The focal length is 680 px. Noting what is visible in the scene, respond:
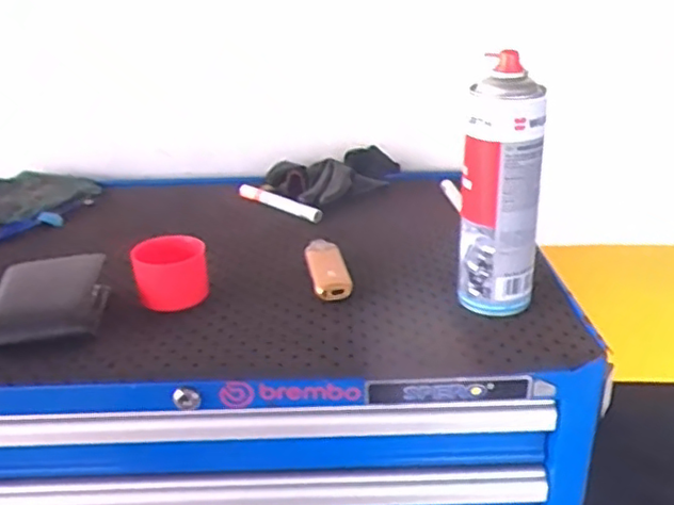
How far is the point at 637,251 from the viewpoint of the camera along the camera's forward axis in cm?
102.9

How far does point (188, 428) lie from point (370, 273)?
225 mm

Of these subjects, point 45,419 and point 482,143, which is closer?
point 482,143

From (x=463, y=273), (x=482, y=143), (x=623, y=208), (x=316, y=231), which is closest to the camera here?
(x=482, y=143)

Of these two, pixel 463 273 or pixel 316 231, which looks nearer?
pixel 463 273

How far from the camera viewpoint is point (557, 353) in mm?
544

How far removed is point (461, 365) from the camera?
0.54 meters

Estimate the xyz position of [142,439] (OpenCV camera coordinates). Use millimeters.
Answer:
(-175, 168, 609)

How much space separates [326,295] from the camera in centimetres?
62.9

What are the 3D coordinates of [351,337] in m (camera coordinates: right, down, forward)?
(0.012, 0.072, 0.576)

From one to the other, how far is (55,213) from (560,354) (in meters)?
0.69

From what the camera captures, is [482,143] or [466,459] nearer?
[482,143]

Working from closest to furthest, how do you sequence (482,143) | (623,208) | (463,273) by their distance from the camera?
1. (482,143)
2. (463,273)
3. (623,208)

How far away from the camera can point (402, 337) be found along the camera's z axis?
57.7 cm

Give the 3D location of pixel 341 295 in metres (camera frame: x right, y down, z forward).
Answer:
(0.005, 0.040, 0.631)

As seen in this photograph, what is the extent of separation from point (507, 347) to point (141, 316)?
33.6 cm

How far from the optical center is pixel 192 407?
56.4 centimetres

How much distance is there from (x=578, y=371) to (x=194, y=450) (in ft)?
1.11

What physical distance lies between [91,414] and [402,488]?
0.29m

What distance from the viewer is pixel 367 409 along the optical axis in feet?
1.84

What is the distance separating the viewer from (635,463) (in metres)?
1.20

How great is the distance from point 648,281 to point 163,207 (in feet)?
2.42

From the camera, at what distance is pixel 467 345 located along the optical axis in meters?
0.56
